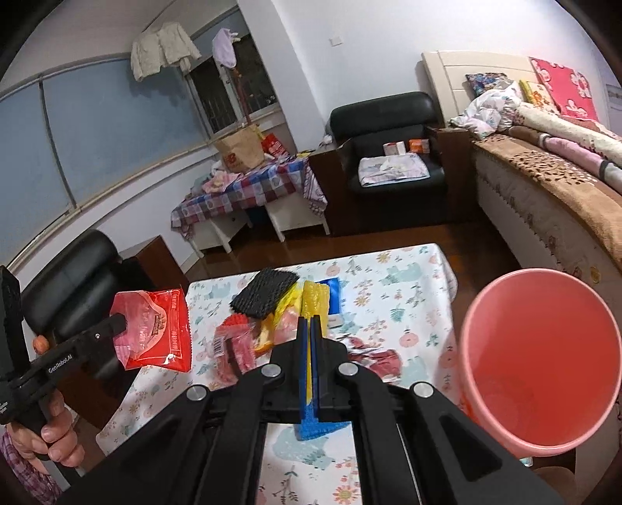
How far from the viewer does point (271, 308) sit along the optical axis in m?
0.32

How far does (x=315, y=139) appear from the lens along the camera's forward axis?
1.73m

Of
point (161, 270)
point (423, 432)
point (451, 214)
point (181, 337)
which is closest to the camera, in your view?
point (423, 432)

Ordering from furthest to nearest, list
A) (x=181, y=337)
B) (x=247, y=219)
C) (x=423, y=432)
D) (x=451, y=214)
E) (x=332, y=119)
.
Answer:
(x=247, y=219) → (x=332, y=119) → (x=451, y=214) → (x=181, y=337) → (x=423, y=432)

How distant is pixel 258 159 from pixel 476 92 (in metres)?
1.75

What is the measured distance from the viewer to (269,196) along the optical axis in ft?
4.83

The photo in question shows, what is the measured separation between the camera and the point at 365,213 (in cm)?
132.7

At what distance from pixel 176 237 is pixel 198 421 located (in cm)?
213.4

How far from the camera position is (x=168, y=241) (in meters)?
1.77

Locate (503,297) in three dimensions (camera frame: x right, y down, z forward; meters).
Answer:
(0.235, 0.041, 0.217)

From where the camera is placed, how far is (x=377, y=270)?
36.7 cm

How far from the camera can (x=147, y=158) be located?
151.0 cm

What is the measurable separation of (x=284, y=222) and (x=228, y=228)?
58.1 centimetres

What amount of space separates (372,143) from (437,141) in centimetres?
55.3

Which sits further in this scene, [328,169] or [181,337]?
[328,169]

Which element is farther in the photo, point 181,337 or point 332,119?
point 332,119

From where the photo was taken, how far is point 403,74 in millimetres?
1277

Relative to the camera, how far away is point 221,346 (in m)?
0.26

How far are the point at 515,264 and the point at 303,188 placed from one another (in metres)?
1.23

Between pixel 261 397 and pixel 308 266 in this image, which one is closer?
pixel 261 397

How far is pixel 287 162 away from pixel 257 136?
565mm

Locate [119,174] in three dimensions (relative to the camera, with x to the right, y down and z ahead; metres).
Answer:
(-1.432, -0.676, 1.286)

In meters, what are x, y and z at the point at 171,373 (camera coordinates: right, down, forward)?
(-0.231, 0.184, 0.321)
